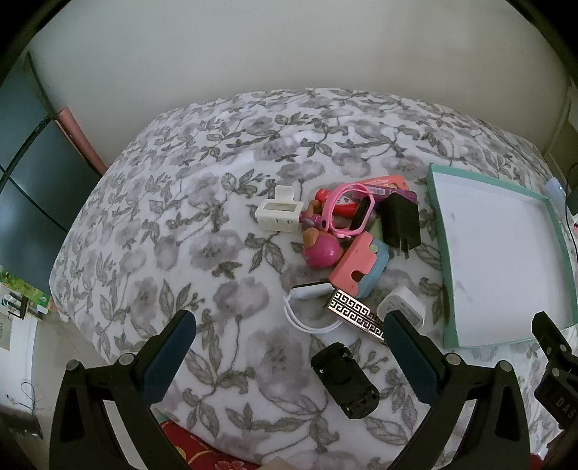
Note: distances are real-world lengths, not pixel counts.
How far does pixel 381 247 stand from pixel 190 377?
0.838 feet

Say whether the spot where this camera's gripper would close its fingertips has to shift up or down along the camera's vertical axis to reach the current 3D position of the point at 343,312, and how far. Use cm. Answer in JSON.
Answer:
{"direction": "down", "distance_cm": 2.0}

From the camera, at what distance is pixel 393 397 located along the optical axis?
161mm

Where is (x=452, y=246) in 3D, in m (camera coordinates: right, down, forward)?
(0.201, -0.003, 0.218)

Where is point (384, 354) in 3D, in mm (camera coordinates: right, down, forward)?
(94, 103, 185)

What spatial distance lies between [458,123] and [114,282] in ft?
2.486

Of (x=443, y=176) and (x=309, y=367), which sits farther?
(x=443, y=176)

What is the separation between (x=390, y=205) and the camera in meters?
0.222

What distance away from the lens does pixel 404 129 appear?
0.312 metres

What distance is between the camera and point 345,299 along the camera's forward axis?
0.185 meters

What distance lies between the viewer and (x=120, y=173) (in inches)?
18.34

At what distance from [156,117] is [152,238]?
63.6 centimetres

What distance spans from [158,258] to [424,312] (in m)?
0.338

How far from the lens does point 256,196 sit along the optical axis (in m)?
0.308

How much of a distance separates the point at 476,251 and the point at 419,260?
9.0 cm

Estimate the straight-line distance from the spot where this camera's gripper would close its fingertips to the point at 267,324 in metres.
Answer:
0.102

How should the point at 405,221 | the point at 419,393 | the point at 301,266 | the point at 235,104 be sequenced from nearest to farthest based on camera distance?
1. the point at 419,393
2. the point at 405,221
3. the point at 301,266
4. the point at 235,104

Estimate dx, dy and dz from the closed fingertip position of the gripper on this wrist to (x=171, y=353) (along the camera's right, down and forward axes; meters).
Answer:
(-0.048, 0.008, -0.055)

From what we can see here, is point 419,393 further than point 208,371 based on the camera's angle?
No

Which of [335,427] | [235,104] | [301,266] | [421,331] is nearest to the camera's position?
[335,427]

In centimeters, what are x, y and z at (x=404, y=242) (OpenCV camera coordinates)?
(12.3, -0.7, 21.2)

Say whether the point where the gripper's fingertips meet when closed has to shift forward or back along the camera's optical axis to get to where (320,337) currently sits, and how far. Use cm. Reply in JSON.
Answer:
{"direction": "forward", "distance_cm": 7.5}

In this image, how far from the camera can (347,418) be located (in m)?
0.160

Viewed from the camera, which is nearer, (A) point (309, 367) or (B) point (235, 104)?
(A) point (309, 367)

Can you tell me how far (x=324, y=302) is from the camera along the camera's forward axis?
222 mm

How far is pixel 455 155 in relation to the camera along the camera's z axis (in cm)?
28.3

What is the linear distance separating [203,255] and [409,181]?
303 millimetres
